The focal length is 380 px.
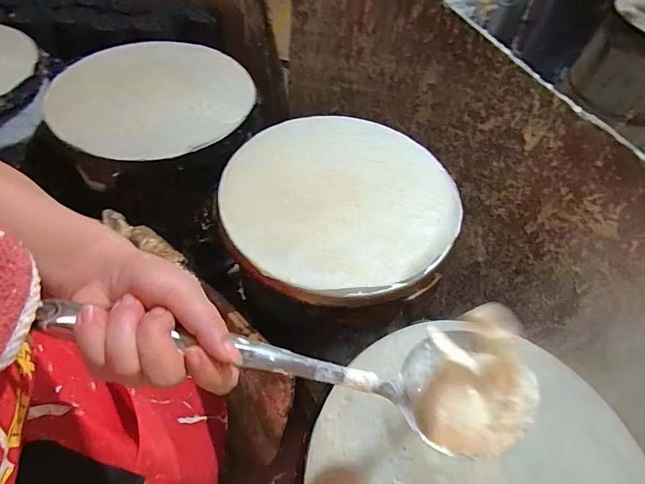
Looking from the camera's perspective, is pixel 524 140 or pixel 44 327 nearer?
pixel 44 327

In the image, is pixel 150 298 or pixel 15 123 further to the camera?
pixel 15 123

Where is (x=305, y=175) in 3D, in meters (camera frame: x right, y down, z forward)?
(-0.028, -0.114, 0.654)

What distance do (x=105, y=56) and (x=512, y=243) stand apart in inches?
38.08

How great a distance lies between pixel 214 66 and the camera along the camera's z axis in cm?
83.2

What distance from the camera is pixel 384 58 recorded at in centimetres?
102.9

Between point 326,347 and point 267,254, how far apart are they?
0.987 feet

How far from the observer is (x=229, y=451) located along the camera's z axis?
1101 mm

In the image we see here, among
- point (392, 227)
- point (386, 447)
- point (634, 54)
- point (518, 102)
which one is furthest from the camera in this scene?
point (634, 54)

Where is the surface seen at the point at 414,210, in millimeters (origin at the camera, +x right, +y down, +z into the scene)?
(147, -50, 615)

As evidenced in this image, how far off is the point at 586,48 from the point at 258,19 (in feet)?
4.00

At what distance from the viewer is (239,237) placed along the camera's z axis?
558 mm

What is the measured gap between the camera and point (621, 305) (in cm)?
62.6

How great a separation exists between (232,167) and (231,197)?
0.08 metres

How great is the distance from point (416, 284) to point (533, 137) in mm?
360

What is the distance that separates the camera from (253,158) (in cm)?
67.6

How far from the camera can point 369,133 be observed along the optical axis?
2.379 ft

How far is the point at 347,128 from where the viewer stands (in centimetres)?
73.2

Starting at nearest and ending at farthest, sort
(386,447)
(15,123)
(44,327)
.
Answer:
(44,327)
(386,447)
(15,123)

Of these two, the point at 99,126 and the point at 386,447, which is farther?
the point at 99,126

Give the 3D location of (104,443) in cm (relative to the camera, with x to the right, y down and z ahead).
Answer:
(-20.4, 18.9, 36.0)

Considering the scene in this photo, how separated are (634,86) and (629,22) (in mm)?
198

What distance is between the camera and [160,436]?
1.603ft
